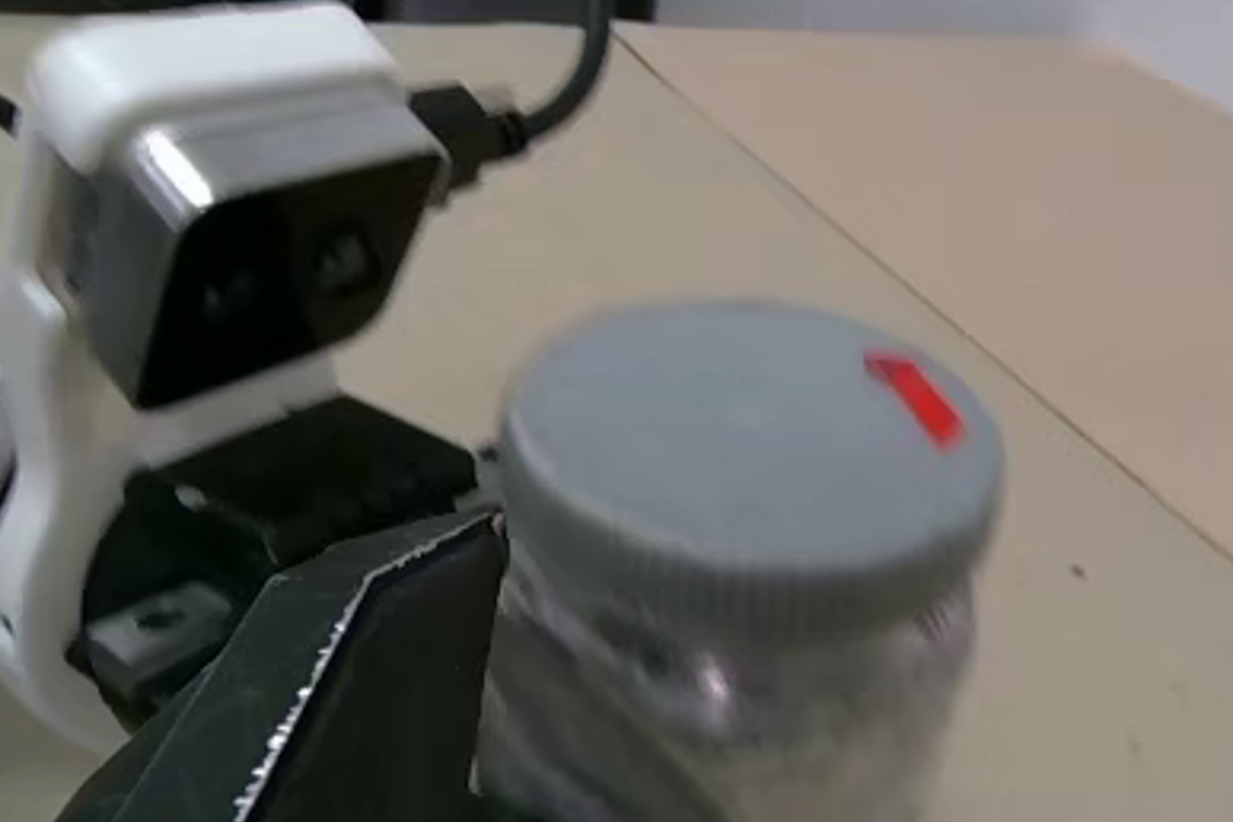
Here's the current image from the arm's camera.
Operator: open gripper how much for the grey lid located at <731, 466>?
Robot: Close to 4.7 cm.
